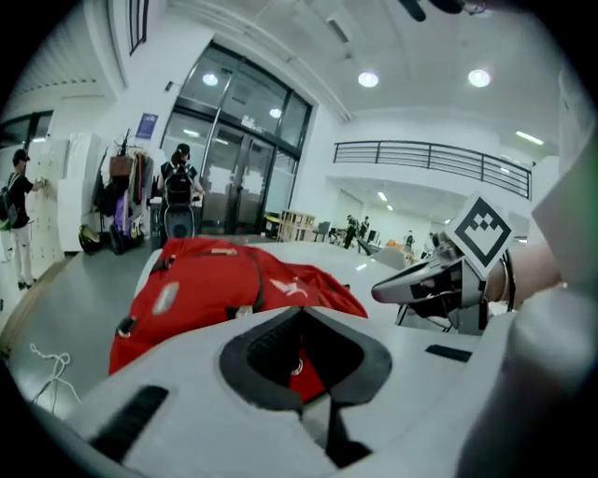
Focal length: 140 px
Estimate the camera's range to the backpack at (214, 289).
Answer:
13cm
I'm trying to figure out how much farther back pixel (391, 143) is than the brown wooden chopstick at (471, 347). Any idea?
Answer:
Brown wooden chopstick not visible
What depth does the camera see pixel (424, 290) at?
Answer:
13cm
